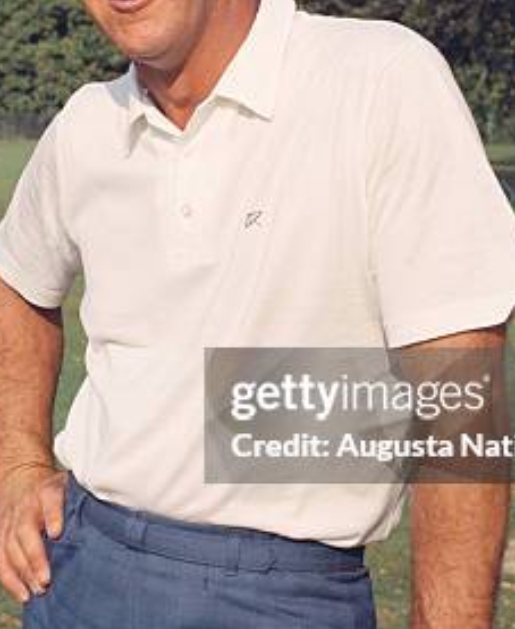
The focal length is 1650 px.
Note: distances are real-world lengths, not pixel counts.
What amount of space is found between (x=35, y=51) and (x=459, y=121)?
74177 millimetres

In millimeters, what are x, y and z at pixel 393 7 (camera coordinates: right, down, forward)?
(2365, -5303, 28429)

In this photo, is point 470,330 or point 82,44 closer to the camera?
point 470,330

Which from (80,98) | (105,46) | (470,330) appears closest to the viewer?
(470,330)

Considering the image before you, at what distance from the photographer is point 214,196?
2647 millimetres

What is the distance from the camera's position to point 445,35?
2877 cm

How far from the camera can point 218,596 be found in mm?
2590

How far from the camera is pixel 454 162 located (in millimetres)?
2436

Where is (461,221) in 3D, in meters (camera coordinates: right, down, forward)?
(0.30, -0.14, 2.42)

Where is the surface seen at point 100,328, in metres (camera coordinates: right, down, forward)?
(-0.27, 0.02, 2.82)

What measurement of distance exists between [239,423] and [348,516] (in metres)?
0.22

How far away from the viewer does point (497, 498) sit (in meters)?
2.45

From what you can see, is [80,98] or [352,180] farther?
[80,98]

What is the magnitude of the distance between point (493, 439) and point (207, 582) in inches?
19.7

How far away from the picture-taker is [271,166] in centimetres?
260

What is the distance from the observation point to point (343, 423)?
265 cm

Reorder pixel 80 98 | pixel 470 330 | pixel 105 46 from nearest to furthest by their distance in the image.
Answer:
pixel 470 330 < pixel 80 98 < pixel 105 46

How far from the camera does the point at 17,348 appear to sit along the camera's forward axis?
3354mm

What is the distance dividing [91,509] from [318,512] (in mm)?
446

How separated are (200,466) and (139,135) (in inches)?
24.2

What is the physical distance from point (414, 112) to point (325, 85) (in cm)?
19

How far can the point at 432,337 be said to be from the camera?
2.43 metres

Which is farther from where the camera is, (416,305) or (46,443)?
(46,443)
